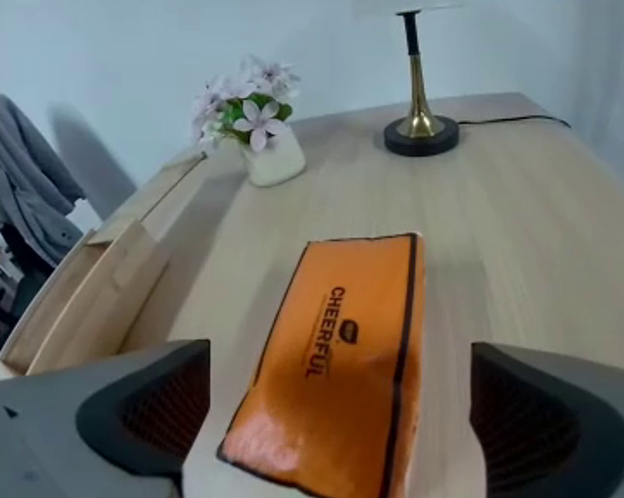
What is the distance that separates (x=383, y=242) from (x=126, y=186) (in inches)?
44.53

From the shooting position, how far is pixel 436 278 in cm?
21.0

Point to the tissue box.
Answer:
[330, 369]

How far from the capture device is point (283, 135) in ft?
1.228

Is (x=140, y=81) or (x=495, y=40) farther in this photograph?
(x=140, y=81)

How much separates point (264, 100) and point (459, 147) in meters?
0.292

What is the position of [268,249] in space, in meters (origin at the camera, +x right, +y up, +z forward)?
(-0.052, 0.000, 0.304)

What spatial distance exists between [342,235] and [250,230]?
12.8 cm

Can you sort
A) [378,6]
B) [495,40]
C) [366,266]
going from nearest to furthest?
[366,266], [378,6], [495,40]

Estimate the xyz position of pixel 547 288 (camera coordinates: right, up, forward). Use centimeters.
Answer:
(19.0, -3.7, 16.4)

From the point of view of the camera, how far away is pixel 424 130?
1.130ft

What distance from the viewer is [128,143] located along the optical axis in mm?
780

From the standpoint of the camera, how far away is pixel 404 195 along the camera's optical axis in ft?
0.969

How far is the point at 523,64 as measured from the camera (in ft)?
1.254

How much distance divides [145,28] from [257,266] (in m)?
0.755

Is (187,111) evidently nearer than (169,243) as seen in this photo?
No

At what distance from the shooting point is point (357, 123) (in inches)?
19.60

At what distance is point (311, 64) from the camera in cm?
51.8
